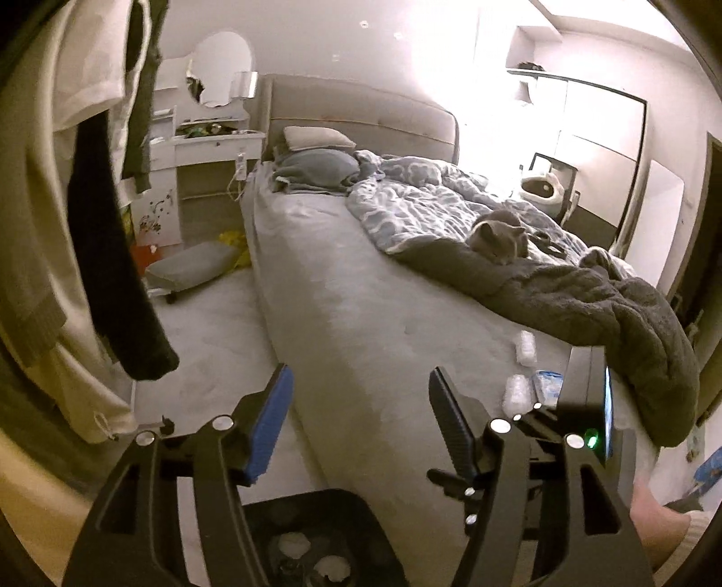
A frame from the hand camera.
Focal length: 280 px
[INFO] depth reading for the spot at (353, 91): 142.0 cm
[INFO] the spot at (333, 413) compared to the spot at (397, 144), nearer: the spot at (333, 413)
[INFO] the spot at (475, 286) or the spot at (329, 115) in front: the spot at (475, 286)
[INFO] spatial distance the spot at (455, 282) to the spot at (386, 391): 29.3 cm
